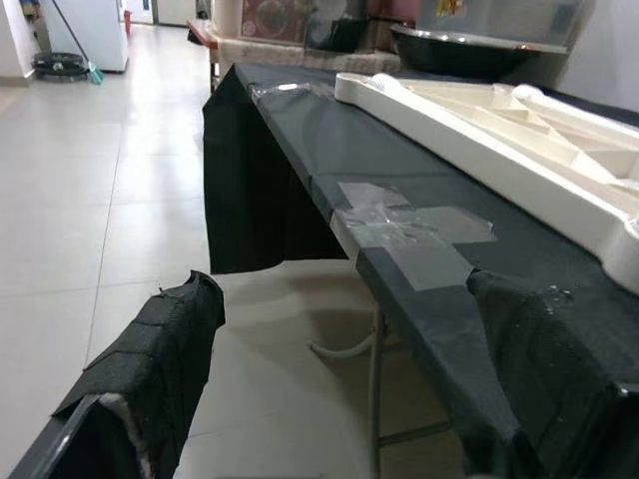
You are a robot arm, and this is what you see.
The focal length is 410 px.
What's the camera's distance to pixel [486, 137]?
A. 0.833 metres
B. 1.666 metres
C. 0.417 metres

C.

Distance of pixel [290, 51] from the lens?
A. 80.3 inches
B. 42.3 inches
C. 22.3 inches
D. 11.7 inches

B.

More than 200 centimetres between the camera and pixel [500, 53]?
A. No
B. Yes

A.

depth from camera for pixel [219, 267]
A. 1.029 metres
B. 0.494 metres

A.

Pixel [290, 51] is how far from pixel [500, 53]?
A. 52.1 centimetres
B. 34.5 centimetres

A.

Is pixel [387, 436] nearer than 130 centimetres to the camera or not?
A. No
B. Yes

B.

